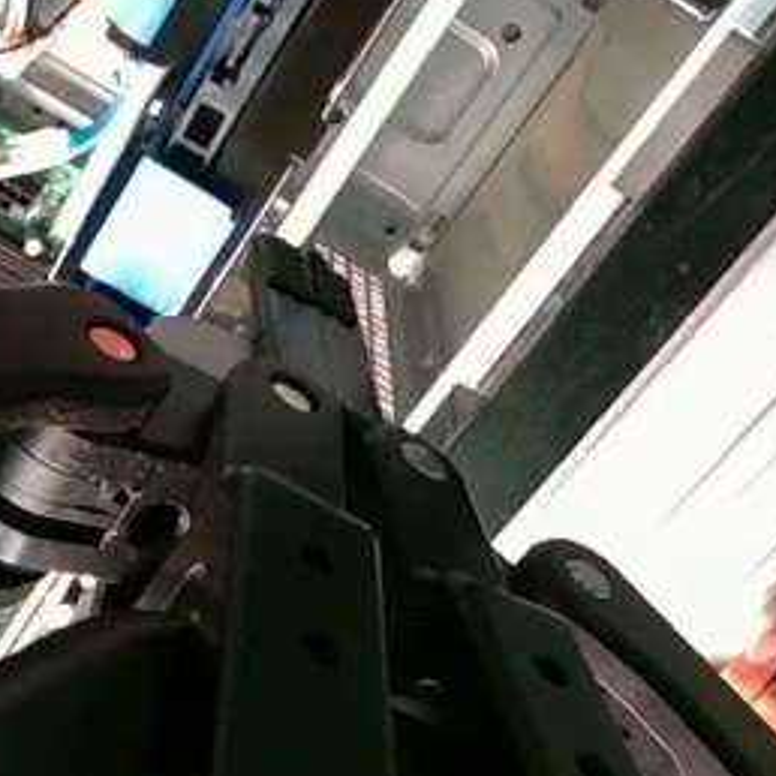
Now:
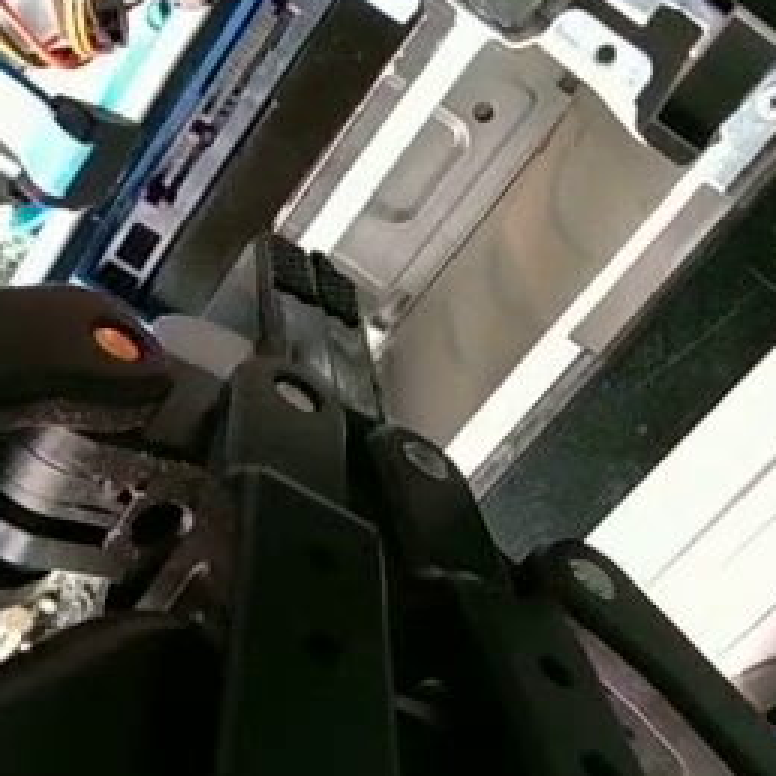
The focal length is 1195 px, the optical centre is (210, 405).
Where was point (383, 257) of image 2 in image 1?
[418, 175]
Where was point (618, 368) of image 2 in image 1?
[659, 209]
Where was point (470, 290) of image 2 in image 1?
[505, 200]
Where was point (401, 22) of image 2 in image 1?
out of view
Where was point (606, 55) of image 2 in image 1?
out of view
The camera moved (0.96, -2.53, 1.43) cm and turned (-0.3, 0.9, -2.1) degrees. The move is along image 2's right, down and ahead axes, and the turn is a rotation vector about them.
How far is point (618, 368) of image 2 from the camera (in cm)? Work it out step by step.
In image 1: (659, 209)
Lens distortion: small
Without the rotation = (659, 209) rotated by (0.3, -0.9, 2.1) degrees = (645, 220)
Parallax in y = 220 - 368 = -148 px
Pixels from centre = 220 - 405 = -185 px
Depth = (focal length * move down - pixels from centre * move ahead) / parallax = (1195 * (-2.53) - (-185) * 1.43) / (-148) = (-3023.35 - (-264.55)) / (-148) = -2758.8 / (-148) = 18.6 cm
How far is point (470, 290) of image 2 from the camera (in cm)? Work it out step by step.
In image 1: (505, 200)
Lens distortion: small
Without the rotation = (505, 200) rotated by (0.3, -0.9, 2.1) degrees = (493, 205)
Parallax in y = 205 - 290 = -85 px
Pixels from centre = 205 - 405 = -200 px
Depth = (focal length * move down - pixels from centre * move ahead) / parallax = (1195 * (-2.53) - (-200) * 1.43) / (-85) = (-3023.35 - (-286)) / (-85) = -2737.35 / (-85) = 32.2 cm
